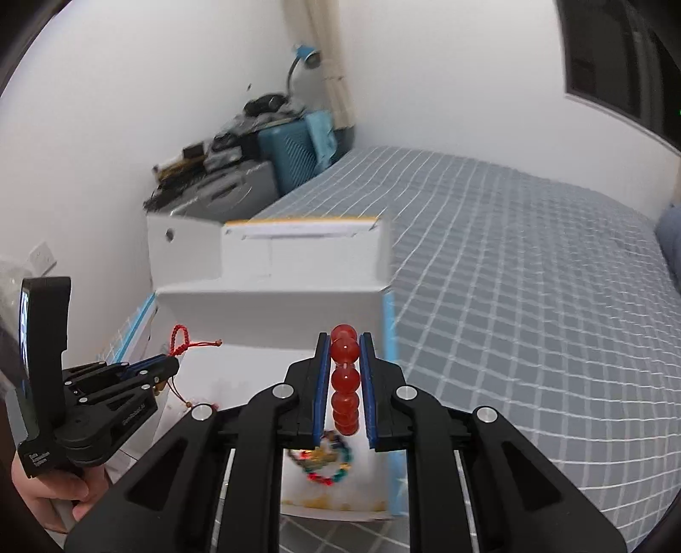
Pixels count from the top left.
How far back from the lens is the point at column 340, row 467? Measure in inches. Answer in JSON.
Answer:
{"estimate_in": 9.4}
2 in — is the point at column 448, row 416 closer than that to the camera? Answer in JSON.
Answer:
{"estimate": false}
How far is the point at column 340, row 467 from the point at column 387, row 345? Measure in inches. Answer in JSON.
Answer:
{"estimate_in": 6.2}
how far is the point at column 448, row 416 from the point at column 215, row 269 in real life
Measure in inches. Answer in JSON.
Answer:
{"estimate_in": 21.3}
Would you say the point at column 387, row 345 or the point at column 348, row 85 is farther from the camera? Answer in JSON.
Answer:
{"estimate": "point at column 348, row 85"}
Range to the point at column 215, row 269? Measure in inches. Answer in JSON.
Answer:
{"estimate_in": 19.9}
